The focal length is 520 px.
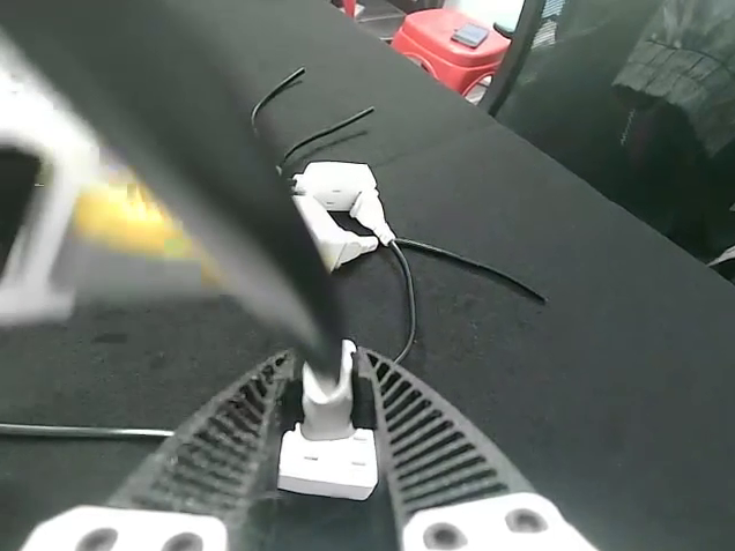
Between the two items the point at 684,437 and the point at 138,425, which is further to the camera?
the point at 684,437

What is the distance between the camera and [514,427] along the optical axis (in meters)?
0.29

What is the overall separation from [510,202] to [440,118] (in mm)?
112

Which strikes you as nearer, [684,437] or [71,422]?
[71,422]

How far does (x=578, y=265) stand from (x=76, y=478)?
1.099ft

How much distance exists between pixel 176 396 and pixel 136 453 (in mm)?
31

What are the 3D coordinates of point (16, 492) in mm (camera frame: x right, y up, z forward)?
(-146, -91, 217)

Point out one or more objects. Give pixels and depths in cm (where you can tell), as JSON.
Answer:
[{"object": "white plug", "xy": [326, 396], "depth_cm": 11.7}, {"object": "white socket block", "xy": [328, 463]}]

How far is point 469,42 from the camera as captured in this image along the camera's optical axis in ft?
4.40

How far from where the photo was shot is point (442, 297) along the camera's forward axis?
337mm

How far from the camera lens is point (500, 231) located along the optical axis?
39.1cm

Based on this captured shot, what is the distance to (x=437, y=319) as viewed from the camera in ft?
1.06

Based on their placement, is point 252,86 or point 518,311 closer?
point 518,311

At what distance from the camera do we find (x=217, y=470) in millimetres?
87

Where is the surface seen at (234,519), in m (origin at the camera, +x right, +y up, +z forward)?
(-0.020, -0.036, 0.079)

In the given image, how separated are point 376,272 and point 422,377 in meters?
0.08

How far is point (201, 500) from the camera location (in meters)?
0.08

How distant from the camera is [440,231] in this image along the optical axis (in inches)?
14.80
